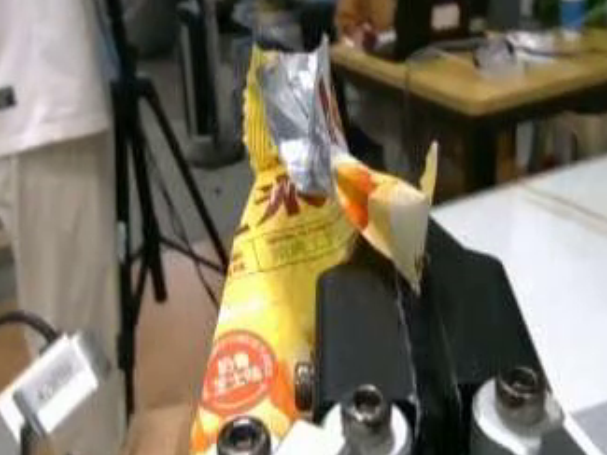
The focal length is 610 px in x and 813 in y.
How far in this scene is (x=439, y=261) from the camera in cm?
11.6

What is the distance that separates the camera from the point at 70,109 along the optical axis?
3.908 feet

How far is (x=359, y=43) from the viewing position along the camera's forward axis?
7.285 ft

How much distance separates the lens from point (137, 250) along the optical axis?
1.531 meters

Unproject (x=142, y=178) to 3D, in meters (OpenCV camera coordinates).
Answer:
(-0.385, -0.091, 1.491)

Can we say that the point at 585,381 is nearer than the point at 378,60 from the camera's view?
Yes

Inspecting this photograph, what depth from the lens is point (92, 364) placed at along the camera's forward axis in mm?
321

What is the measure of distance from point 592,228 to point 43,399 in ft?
2.345

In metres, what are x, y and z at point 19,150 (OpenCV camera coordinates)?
(-0.528, -0.109, 1.160)

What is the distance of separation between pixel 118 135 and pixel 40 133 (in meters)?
0.237

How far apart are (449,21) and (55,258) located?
131.0 cm

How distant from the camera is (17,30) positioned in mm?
1136

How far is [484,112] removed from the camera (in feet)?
4.817

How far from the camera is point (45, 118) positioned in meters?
1.174

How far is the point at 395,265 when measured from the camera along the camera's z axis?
0.117m

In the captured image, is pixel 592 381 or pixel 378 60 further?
pixel 378 60

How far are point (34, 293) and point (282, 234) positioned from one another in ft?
4.120

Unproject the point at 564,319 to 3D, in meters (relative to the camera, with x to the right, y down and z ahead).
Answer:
(0.281, 0.074, 0.633)

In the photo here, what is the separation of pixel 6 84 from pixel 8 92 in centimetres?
1.1

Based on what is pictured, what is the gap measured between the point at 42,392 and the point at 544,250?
633 mm
